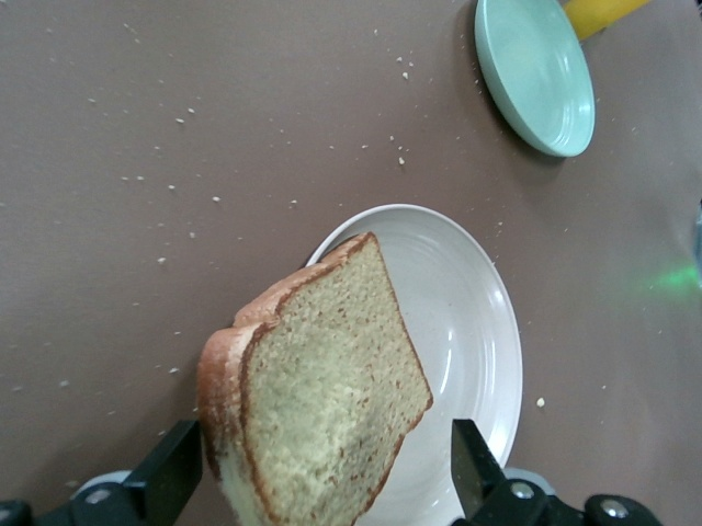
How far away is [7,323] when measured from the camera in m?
0.162

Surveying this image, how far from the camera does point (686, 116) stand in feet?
2.698

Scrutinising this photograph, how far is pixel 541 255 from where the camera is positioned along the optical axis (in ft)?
1.327

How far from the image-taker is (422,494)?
0.256 metres

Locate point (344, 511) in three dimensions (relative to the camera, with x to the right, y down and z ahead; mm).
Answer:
(-4, 106, 184)

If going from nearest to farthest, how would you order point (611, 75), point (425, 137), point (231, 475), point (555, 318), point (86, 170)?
point (231, 475) → point (86, 170) → point (425, 137) → point (555, 318) → point (611, 75)

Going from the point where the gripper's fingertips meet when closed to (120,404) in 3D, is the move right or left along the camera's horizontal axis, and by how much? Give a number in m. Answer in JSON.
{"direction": "left", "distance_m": 0.090}

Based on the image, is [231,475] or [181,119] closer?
[231,475]

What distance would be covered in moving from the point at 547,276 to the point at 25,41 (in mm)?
411

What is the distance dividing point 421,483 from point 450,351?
0.089 m

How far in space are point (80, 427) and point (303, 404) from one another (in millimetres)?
90

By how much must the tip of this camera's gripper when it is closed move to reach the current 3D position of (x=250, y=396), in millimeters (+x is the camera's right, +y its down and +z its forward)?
(-29, -14, -5)

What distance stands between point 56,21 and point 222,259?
0.129 metres

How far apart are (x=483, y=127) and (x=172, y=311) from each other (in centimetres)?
31.0

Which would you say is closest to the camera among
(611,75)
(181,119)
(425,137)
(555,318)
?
(181,119)

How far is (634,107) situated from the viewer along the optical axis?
64.1cm

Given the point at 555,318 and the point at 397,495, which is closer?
the point at 397,495

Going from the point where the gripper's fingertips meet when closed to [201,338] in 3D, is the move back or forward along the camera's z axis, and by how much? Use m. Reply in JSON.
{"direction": "forward", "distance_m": 0.041}

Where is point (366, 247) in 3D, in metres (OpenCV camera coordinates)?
(0.007, -0.011, 0.230)

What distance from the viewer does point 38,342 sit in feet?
0.548

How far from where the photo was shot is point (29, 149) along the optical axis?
6.92 inches

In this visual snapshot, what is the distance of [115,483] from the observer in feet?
0.357

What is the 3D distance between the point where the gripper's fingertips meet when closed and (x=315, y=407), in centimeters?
2.2

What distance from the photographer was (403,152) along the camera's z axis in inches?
12.33

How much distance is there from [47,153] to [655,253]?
69.3 cm

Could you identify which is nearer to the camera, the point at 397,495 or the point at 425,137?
the point at 397,495

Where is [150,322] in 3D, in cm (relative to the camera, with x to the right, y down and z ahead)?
(-9.3, 2.5, 19.3)
